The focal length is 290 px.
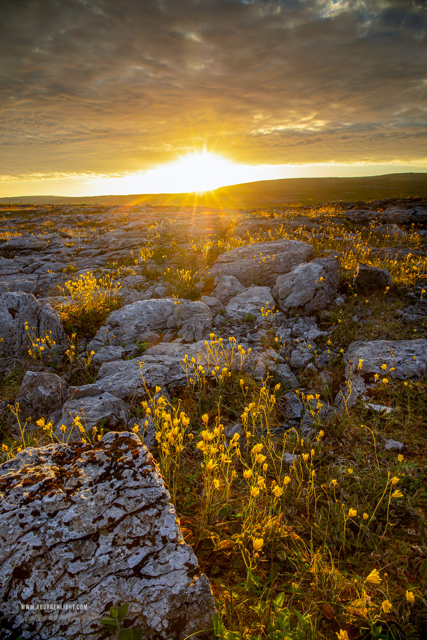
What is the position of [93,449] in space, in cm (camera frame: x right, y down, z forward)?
(-101, 109, 241)

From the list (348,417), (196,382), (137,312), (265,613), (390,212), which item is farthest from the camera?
(390,212)

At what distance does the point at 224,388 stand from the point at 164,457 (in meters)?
1.54

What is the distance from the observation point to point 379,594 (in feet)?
6.95

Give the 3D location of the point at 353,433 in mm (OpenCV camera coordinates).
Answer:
(1754, 1426, 3590)

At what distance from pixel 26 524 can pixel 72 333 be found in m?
4.82

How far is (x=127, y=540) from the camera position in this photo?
1830 mm

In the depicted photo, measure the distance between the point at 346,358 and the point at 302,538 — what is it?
3070 mm

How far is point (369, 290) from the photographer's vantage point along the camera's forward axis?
23.9 feet

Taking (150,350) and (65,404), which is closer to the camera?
(65,404)

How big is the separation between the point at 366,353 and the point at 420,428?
139 centimetres

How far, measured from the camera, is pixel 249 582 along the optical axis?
2.12 m

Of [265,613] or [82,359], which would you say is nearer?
[265,613]

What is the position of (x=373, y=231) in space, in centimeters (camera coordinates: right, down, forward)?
(892, -494, 1595)

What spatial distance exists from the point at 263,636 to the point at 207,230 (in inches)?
635

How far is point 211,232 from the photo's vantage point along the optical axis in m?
16.0

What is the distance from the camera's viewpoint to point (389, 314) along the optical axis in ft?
20.7

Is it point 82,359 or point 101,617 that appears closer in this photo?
point 101,617

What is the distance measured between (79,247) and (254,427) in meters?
14.1

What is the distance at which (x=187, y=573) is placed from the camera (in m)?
1.73

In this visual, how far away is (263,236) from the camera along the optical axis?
1382 cm

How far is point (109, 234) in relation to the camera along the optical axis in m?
17.8

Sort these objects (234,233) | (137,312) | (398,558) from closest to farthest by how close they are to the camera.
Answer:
(398,558), (137,312), (234,233)
